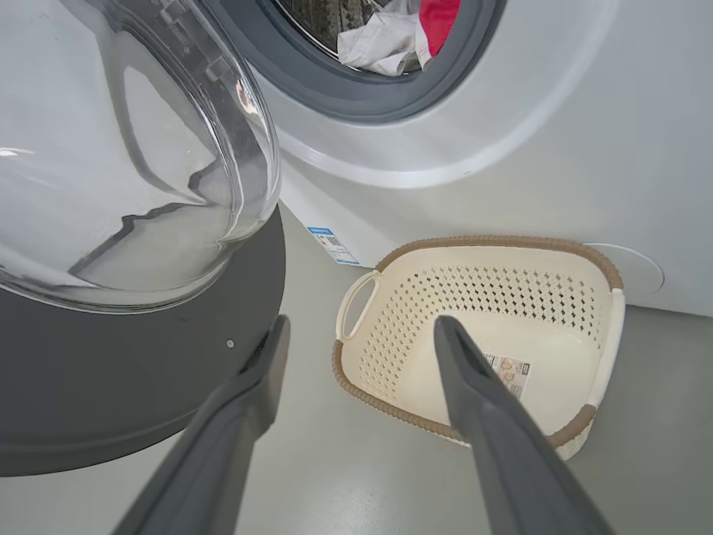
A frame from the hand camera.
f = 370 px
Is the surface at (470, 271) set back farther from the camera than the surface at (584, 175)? yep
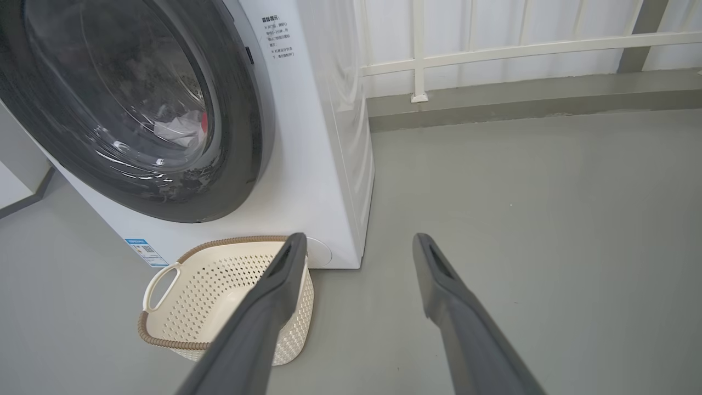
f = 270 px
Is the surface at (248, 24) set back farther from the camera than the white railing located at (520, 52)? nope
